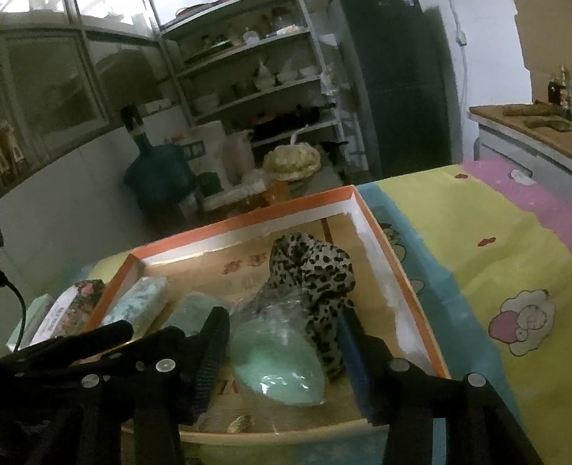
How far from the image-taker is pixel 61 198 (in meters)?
0.581

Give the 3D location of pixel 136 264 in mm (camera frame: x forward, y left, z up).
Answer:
(318, 201, -41)

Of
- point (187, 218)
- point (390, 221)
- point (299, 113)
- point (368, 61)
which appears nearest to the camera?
point (390, 221)

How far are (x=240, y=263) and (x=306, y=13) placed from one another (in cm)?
175.2

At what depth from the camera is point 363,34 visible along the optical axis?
1.242 meters

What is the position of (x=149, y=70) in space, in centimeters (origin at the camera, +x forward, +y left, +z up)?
(142.1, 93.4, 112.7)

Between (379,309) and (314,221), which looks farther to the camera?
(314,221)

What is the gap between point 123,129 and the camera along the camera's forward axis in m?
0.945

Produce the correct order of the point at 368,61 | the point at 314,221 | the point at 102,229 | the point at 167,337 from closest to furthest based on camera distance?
the point at 167,337 → the point at 314,221 → the point at 102,229 → the point at 368,61

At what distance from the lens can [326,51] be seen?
1.679m

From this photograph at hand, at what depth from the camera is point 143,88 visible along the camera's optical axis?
4.383ft

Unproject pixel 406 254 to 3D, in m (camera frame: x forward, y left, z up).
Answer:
(0.214, -0.103, -0.019)

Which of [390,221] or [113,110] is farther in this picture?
[113,110]

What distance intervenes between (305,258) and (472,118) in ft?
3.305

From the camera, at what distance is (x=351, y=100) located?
71.27 inches

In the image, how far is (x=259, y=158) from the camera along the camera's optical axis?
177.3cm

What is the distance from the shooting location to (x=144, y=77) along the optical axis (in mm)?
1355

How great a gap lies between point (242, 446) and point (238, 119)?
205.5 centimetres

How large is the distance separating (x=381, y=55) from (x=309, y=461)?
1.818 metres

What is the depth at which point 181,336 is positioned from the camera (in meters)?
0.138

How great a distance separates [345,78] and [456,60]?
2.830 ft

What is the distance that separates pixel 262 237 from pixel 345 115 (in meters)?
1.868

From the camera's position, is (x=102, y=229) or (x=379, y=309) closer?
(x=379, y=309)
